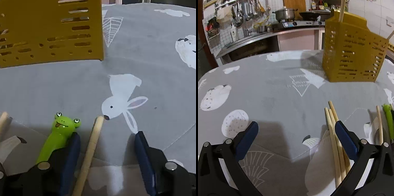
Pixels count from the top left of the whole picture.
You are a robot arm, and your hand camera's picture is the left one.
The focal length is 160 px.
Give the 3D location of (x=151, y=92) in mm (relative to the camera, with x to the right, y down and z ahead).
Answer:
(52, -5, 150)

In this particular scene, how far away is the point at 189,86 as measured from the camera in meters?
0.151

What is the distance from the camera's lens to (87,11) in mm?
145

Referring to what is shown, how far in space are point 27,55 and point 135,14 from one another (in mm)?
200

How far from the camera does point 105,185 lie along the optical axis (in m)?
0.101

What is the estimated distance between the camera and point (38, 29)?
15.7 cm

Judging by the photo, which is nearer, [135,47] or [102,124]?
[102,124]

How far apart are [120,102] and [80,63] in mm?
72

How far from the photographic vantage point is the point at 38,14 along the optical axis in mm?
144

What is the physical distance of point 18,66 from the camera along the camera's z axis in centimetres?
19.1

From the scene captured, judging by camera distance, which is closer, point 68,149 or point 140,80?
point 68,149

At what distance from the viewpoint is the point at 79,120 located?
13.3 centimetres

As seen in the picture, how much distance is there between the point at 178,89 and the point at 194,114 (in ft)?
0.105

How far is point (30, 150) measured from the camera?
0.120m

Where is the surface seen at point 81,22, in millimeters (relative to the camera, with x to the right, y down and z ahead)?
(-18, -79, 154)

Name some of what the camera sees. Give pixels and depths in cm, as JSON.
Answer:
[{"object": "grey tablecloth", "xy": [184, 126], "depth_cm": 12.4}, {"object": "glossy green frog-headed utensil", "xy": [60, 134], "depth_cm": 11.9}, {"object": "mustard-yellow plastic utensil holder", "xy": [38, 14], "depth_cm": 14.3}]

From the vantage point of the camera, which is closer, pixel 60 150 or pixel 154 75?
pixel 60 150

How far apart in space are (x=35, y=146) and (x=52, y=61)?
11.1cm
